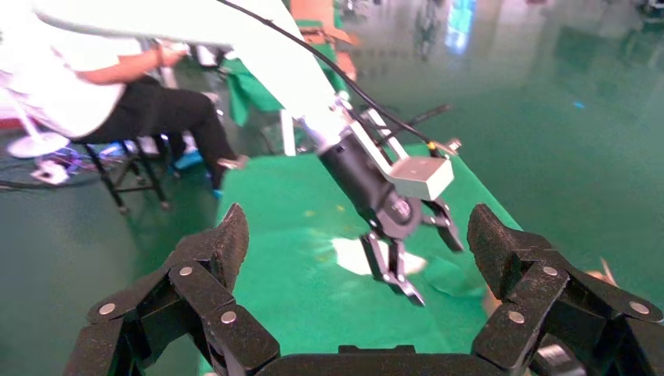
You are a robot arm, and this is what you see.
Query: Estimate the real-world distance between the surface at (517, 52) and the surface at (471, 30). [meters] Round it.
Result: 0.8 m
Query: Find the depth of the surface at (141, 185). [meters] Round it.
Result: 1.8 m
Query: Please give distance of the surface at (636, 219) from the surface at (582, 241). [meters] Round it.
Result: 0.4 m
